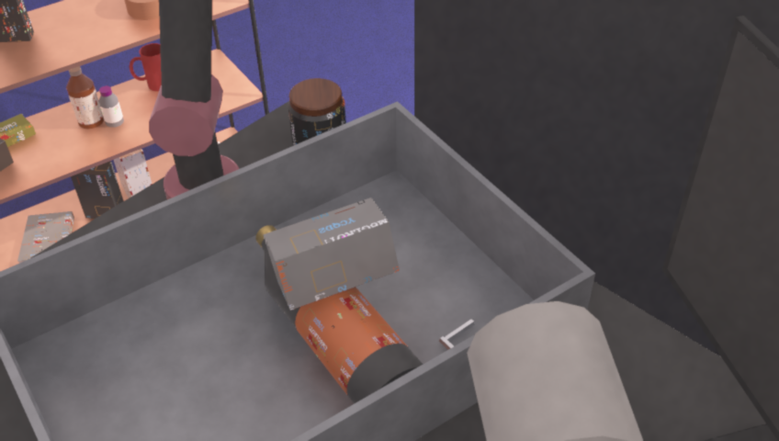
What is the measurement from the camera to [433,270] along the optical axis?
1.182 m

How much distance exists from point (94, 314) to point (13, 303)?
10.6 cm

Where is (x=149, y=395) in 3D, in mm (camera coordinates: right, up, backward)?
(-284, -207, -1049)

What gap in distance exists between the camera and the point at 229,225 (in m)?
1.195

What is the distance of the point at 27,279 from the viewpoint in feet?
3.457

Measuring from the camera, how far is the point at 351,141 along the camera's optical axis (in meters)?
1.236

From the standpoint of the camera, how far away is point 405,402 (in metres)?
0.938

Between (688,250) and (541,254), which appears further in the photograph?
(541,254)

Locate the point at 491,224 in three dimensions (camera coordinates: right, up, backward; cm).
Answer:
(13.2, -0.5, -115.5)

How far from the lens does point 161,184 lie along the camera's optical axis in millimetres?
1320

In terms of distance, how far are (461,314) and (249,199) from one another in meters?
0.321

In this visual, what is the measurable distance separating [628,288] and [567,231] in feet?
0.495

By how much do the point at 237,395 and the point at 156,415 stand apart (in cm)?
9.5

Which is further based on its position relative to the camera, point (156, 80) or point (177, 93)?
point (156, 80)

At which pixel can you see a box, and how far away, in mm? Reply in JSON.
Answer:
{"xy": [332, 253], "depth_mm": 1003}

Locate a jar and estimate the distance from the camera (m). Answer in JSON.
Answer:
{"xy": [315, 108], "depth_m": 1.265}

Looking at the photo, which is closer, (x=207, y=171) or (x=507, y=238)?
(x=507, y=238)

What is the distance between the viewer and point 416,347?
3.581ft

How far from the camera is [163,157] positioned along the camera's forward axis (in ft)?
8.910
